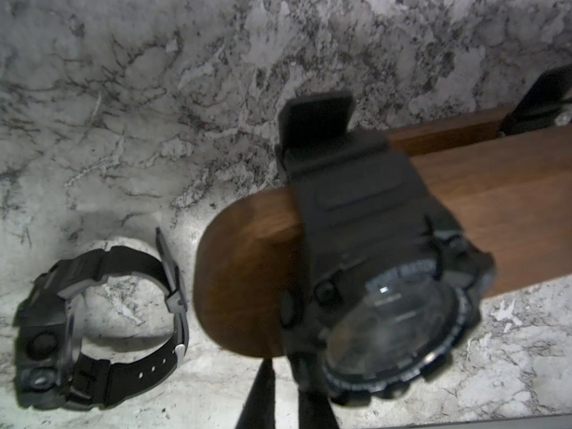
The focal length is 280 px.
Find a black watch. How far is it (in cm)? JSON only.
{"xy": [61, 378], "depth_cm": 11.5}
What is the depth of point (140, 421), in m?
0.181
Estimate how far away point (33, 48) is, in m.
0.119
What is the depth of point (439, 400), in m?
0.217
